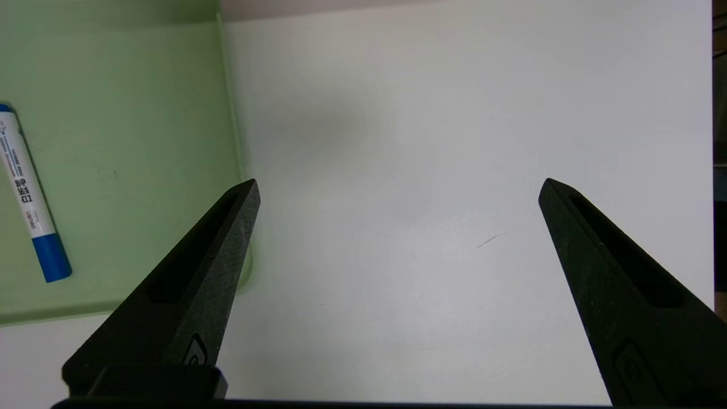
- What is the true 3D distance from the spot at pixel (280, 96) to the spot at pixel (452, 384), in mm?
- About 294 millimeters apart.
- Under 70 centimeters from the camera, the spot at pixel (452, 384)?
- yes
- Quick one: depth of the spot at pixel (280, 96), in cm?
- 30.5 centimeters, roughly.
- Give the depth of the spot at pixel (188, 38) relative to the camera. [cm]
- 29.7 centimeters or so.
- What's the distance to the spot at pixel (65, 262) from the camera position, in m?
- 0.303 meters, roughly.
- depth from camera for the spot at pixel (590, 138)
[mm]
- Its depth is about 318 millimeters.
